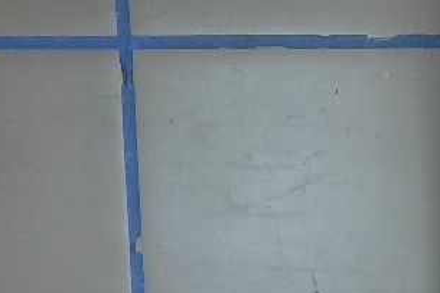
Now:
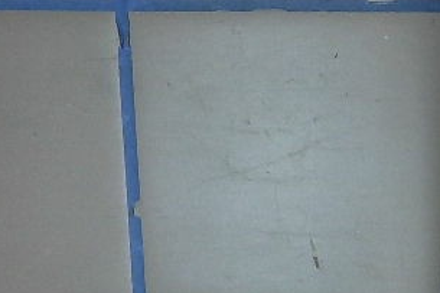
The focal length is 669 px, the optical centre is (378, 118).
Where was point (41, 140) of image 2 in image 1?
[44, 177]
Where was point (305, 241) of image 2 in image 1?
[306, 277]
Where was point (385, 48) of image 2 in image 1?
[385, 83]
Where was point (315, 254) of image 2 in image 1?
[316, 289]
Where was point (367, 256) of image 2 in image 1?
[368, 291]
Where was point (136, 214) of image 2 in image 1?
[137, 250]
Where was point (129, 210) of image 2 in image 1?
[130, 245]
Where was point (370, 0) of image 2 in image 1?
[369, 37]
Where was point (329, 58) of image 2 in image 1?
[330, 93]
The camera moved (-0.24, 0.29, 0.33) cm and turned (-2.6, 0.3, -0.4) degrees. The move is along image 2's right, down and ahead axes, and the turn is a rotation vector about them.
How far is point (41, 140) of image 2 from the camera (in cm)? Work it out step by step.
Match in image 1: (44, 177)
Lens distortion: small
Corrected for the turn = (44, 177) rotated by (2.6, -0.3, 0.4) degrees = (40, 144)
Disparity in y = 144 - 140 = 4 px, too small to triangulate
Depth ~ 49.5 cm
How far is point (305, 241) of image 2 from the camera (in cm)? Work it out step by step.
Match in image 1: (306, 277)
Lens distortion: small
Corrected for the turn = (306, 277) rotated by (2.6, -0.3, 0.4) degrees = (302, 245)
Disparity in y = 245 - 241 = 4 px, too small to triangulate
Depth ~ 50.4 cm
